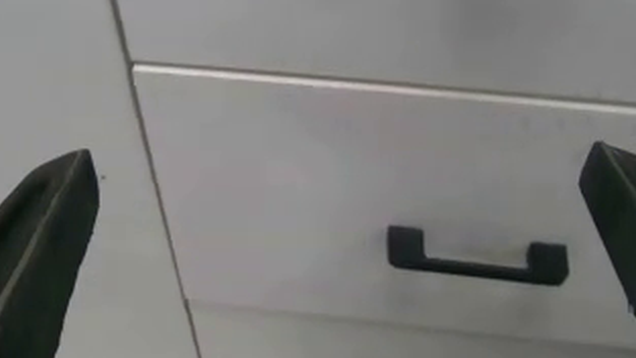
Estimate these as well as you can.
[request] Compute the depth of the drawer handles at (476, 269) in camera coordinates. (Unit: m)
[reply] 0.38
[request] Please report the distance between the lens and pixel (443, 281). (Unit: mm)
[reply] 424
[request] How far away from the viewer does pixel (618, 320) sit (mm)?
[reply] 440
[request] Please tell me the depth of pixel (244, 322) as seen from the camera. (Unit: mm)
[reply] 485
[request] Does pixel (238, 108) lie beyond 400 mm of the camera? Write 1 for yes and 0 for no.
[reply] 0
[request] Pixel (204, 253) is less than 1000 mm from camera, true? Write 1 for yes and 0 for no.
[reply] 1
